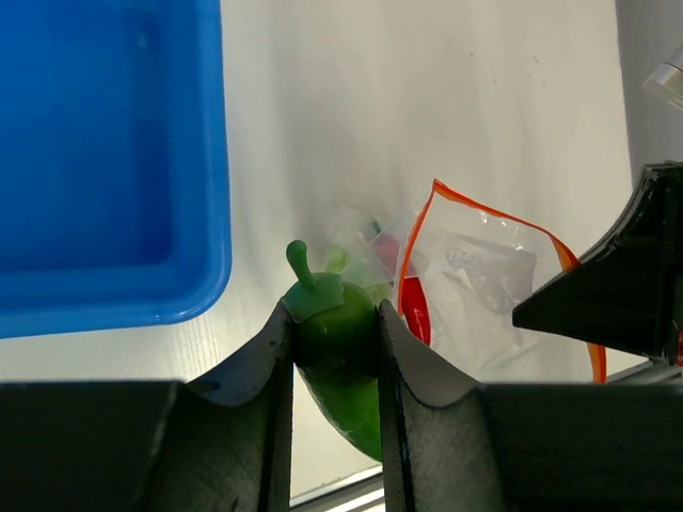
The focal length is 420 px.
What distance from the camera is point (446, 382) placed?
0.256 ft

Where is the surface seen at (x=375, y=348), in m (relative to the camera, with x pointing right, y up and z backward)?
(0.010, -0.030, -0.133)

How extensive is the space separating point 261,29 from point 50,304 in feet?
1.068

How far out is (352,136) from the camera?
1.532 feet

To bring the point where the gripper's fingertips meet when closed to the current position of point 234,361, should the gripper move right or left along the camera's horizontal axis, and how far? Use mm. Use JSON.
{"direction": "left", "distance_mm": 22}

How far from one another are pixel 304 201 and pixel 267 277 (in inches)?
3.55

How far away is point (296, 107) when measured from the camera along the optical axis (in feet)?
1.446

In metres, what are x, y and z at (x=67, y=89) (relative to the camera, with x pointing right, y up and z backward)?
(-0.240, 0.143, -0.363)

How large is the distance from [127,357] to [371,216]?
284 millimetres

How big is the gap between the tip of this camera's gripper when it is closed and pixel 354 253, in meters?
0.315

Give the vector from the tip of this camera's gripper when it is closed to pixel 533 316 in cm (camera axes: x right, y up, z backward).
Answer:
(12.2, -2.2, -11.1)

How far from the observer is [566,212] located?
0.595 m

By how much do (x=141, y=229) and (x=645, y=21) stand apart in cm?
78.5

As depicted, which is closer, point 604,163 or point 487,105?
point 487,105

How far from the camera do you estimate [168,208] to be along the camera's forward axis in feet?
1.279

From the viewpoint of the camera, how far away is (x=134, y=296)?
0.980 ft

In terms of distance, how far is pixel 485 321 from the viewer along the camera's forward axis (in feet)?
1.761

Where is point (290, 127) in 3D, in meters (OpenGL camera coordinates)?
(-0.054, 0.132, -0.439)

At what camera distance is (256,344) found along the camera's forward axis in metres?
0.103

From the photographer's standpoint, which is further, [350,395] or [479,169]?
[479,169]

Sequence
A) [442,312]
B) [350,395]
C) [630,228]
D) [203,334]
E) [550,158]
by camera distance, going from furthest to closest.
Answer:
1. [550,158]
2. [442,312]
3. [203,334]
4. [630,228]
5. [350,395]

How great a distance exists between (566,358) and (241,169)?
20.38 inches

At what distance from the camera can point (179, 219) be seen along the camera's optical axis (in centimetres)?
38.4

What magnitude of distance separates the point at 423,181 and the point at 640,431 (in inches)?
19.15

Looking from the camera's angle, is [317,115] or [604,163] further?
[604,163]

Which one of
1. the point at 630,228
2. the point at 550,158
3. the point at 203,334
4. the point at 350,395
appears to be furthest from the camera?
the point at 550,158

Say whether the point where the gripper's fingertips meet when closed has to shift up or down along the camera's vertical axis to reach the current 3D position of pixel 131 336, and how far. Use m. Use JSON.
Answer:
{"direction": "down", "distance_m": 0.058}
